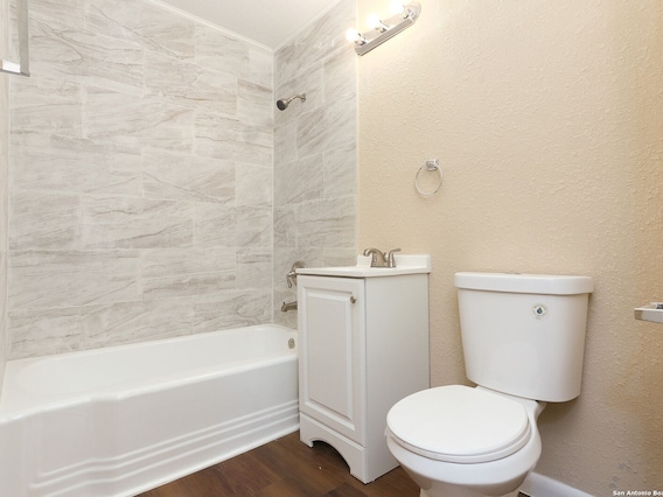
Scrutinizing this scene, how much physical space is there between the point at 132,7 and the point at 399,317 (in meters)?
2.28

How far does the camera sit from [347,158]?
2.07m

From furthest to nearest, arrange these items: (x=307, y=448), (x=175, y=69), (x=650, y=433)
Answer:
(x=175, y=69), (x=307, y=448), (x=650, y=433)

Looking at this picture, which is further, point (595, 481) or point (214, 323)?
point (214, 323)

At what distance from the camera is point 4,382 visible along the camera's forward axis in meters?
1.53

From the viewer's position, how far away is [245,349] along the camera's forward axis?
8.01ft

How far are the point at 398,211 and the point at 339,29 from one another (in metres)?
1.19

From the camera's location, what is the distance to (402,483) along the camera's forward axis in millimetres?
1402

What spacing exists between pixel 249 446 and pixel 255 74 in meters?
2.33

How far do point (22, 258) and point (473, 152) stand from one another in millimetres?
2189

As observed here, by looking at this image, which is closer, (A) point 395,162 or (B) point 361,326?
(B) point 361,326

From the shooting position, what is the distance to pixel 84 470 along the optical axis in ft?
4.41

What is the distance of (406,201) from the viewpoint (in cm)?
177

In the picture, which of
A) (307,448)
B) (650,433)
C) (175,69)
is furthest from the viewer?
(175,69)

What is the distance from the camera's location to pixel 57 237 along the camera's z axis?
1896 millimetres

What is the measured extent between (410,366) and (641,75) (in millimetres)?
1308

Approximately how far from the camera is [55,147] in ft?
6.19

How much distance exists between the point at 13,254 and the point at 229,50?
173cm

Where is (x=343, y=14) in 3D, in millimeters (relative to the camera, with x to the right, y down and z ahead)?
(74, -1369, 2104)

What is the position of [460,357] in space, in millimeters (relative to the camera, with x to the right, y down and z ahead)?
(559, 472, 1542)

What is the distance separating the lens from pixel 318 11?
2.22m

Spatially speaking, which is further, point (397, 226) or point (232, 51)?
point (232, 51)

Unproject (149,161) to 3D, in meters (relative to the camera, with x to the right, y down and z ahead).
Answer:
(-1.07, -0.51, 2.15)
